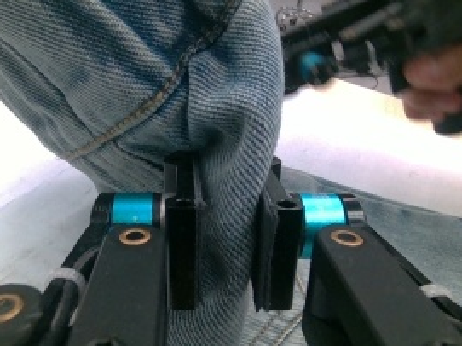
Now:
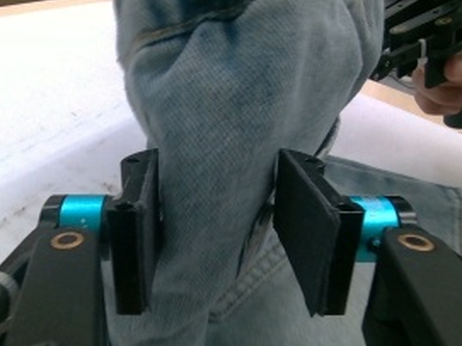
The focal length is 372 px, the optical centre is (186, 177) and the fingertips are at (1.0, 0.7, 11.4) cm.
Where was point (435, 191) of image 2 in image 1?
[458, 226]
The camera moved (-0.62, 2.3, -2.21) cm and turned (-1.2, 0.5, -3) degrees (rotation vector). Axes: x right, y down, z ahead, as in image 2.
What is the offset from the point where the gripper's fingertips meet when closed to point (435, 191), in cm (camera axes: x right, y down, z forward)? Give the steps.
In image 1: (458, 226)
Lens distortion: small
Corrected for the turn = (458, 226) rotated by (1.2, -0.5, 3) degrees = (450, 232)
Disparity in y = 232 - 191 = 41 px
Pixels from centre = 232 - 177 = 55 px
Depth = (focal length * move down - pixels from centre * move ahead) / disparity = (372 * 2.3 - 55 * (-2.21)) / 41 = (855.6 - (-121.55)) / 41 = 977.15 / 41 = 23.8 cm
Right of the camera ≈ 16.1 cm
Down from the camera ≈ 1.0 cm
Offset = (right, down, depth) - fingertips = (16.1, 1.0, 23.8) - (1.0, 0.7, 11.4) = (15.1, 0.3, 12.4) cm
Would closing now pinch that exact spot? no
